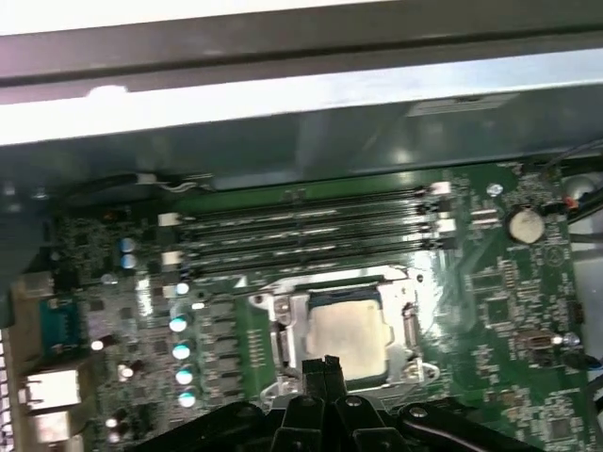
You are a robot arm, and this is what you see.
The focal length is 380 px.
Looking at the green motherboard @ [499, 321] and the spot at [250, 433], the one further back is the green motherboard @ [499, 321].
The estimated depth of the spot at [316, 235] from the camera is 0.21 m.
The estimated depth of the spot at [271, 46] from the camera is 0.07 m.
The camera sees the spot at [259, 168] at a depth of 0.18 m.
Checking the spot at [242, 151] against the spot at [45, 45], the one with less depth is the spot at [45, 45].
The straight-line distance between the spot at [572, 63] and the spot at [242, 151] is 0.11 m.
